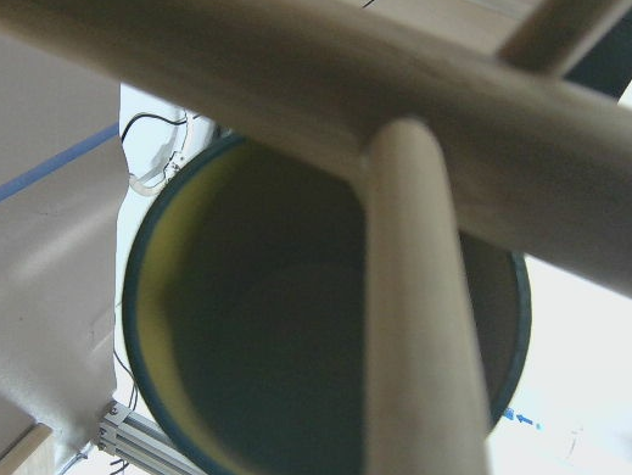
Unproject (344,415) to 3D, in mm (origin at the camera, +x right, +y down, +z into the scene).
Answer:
(7, 45, 144)

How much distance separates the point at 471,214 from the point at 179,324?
7.7 cm

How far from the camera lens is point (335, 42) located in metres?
0.081

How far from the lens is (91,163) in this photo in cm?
43.1

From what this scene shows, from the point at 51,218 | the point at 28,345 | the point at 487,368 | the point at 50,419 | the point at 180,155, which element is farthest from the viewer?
the point at 180,155

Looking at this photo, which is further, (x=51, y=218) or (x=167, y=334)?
(x=51, y=218)

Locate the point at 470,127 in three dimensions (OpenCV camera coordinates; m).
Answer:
(0.021, -0.015, 0.078)

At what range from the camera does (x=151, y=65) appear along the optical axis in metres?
0.090

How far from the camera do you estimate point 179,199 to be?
4.74 inches

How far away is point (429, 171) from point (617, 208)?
26mm

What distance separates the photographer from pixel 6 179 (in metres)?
0.352

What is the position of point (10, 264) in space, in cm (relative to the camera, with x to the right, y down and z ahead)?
(-21.3, 1.9, 38.9)

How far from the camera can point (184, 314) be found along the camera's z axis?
5.30 inches

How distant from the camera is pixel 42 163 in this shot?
14.91 inches

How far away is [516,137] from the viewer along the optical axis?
0.077m

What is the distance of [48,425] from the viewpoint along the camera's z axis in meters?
0.522

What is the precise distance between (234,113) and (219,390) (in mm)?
75

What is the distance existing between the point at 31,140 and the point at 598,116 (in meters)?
0.361

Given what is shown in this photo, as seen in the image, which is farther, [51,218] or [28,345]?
[28,345]

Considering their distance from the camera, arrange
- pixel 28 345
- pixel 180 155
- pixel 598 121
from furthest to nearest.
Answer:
pixel 180 155, pixel 28 345, pixel 598 121

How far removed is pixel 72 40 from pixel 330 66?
45 mm

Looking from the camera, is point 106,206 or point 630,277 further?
point 106,206

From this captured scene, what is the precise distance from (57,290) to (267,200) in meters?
0.379
